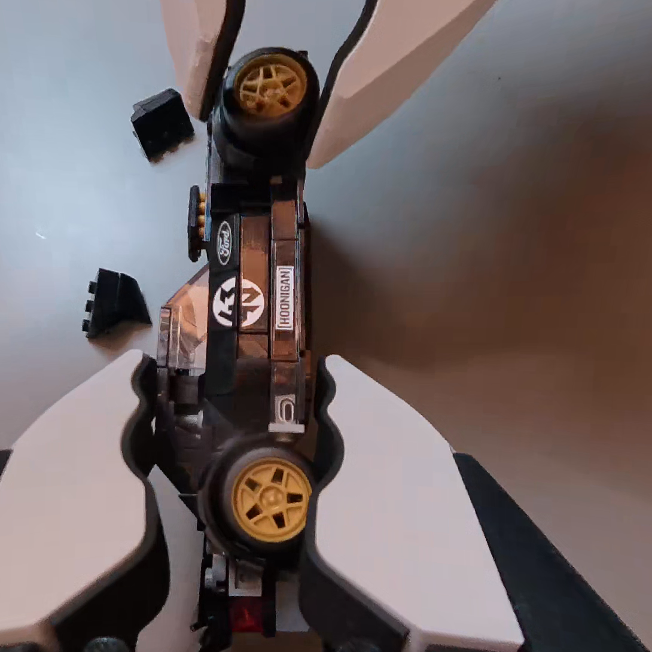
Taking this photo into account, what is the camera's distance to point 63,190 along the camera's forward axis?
202mm

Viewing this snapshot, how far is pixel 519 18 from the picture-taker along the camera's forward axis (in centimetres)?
26.0

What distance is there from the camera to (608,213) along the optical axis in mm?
232

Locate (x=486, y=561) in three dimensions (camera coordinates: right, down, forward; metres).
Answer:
(0.023, 0.035, 0.073)

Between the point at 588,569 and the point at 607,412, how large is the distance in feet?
0.19

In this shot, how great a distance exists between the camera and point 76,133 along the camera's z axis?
21.2 cm

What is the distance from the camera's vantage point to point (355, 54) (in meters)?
0.11

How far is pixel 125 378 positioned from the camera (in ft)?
0.34

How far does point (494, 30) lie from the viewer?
256 mm

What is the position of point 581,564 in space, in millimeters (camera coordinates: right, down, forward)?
(89, 87, 182)

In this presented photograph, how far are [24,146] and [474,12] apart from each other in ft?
0.62

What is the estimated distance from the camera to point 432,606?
6.4 centimetres

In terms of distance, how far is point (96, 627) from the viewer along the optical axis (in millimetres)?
56

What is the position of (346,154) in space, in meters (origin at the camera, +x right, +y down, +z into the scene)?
(0.005, -0.071, 0.226)
